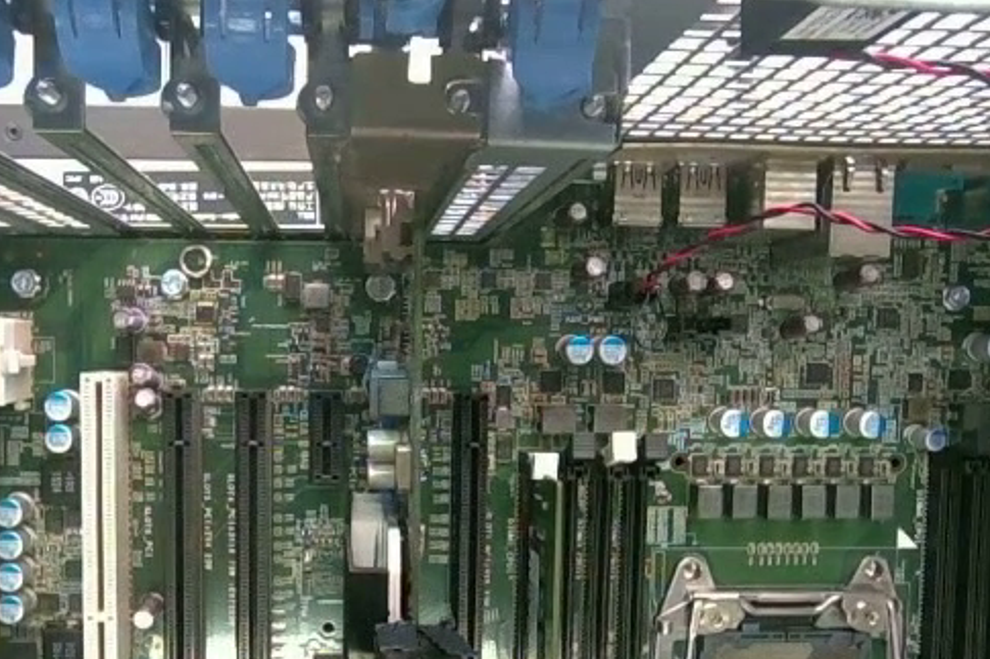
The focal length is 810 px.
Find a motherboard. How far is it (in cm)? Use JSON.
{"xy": [652, 488], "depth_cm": 23.5}
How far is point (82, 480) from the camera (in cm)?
22.3
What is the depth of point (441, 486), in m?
0.232
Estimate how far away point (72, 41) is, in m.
0.106
